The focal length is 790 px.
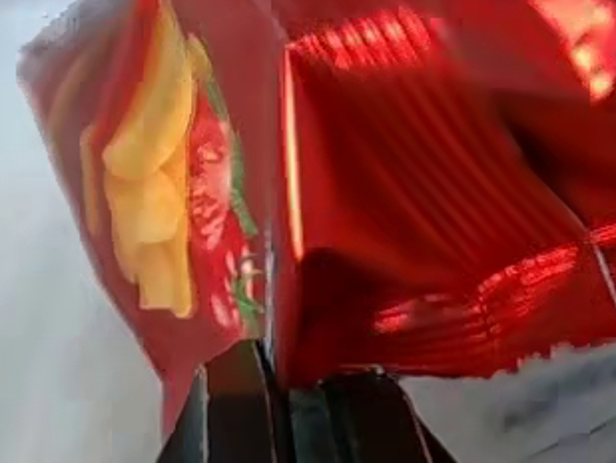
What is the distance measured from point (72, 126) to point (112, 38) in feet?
0.06

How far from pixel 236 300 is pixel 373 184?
0.03 metres

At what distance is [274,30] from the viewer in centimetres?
8.3

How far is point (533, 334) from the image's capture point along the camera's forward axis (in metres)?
0.08

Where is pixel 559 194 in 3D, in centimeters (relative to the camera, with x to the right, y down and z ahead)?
(2.3, -0.3, 7.9)

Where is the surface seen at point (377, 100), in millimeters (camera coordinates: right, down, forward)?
(6, -12, 78)

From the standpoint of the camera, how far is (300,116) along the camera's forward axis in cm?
7.9

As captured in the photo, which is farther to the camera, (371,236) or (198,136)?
(198,136)

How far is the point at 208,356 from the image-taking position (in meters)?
0.11

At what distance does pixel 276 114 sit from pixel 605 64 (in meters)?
0.03

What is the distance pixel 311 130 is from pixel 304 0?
0.01 metres

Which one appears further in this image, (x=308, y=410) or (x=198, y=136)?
(x=198, y=136)

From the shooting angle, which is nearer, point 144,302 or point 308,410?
point 308,410

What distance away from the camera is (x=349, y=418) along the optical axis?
0.07 metres

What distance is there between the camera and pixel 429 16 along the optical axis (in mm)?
78

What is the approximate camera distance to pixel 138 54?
0.409ft

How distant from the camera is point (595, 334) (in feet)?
0.26
